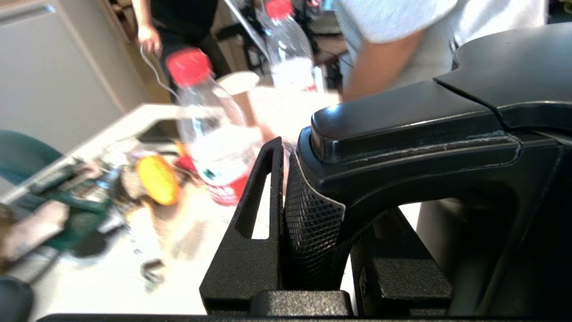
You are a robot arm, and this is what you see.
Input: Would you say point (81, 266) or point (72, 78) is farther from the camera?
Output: point (72, 78)
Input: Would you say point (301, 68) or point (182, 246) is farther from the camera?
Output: point (301, 68)
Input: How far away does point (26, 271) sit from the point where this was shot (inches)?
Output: 14.0
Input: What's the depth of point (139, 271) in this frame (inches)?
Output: 13.2
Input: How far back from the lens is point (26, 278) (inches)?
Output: 13.7
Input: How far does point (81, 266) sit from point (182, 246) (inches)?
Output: 5.1
